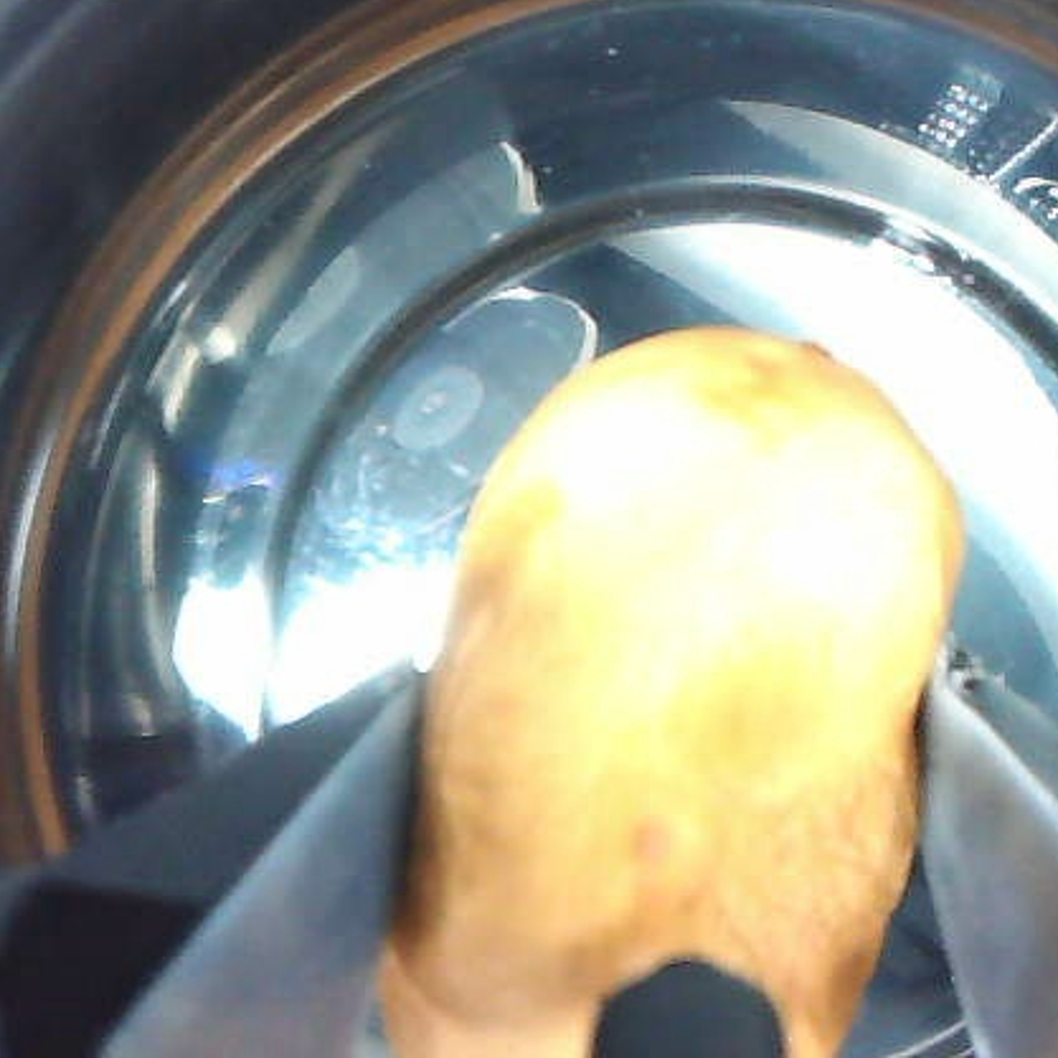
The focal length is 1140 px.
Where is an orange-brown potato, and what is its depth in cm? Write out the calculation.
Position in the image: (688, 681)
Endpoints: (635, 981), (744, 330)
Span in pixels = sqrt((744 - 635)^2 + (981 - 330)^2) = 660 px
Physical span ≈ 6.2 cm
Distance = focal length * physical span / span in pixels = 1140 * 6.2 / 660 = 10.7 cm
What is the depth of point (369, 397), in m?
0.174
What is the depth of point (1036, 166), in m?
0.158
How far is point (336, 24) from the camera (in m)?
0.134
